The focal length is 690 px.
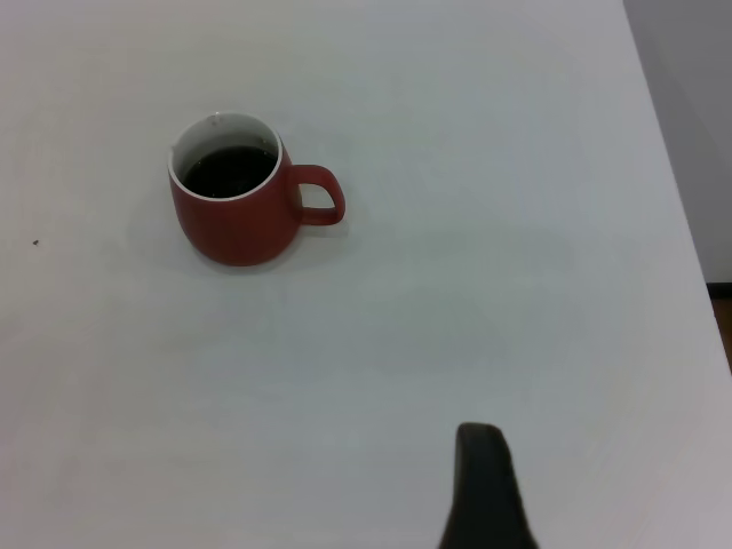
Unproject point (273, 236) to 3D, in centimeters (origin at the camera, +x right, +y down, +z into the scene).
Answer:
(-6.6, -3.4, 53.6)

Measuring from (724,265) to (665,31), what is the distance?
0.593 metres

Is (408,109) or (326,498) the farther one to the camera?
(408,109)

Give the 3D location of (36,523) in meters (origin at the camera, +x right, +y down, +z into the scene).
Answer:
(-0.211, 0.159, 0.457)

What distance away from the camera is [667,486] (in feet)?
1.568

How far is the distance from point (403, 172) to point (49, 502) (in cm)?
37.3

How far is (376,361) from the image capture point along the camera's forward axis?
1.702ft

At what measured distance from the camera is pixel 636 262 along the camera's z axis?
22.35 inches

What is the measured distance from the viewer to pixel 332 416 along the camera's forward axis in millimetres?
497

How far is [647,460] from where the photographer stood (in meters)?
0.487

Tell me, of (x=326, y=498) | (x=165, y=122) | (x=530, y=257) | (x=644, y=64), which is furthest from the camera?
(x=644, y=64)

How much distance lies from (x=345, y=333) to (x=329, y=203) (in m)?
0.122

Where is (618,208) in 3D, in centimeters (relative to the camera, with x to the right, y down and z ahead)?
(21.9, -6.1, 59.5)

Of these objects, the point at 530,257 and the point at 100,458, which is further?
the point at 530,257

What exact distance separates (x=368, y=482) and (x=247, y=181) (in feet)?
0.832

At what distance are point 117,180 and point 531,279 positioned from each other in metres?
0.357

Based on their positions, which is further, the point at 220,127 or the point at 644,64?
the point at 644,64

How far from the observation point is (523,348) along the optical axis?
0.527 metres

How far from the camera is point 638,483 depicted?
47.8 centimetres

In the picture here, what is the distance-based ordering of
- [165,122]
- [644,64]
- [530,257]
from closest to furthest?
1. [530,257]
2. [165,122]
3. [644,64]

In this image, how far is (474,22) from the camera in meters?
0.709

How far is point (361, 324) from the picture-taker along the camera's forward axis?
53.5 centimetres

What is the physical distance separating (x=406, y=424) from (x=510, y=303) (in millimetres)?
131
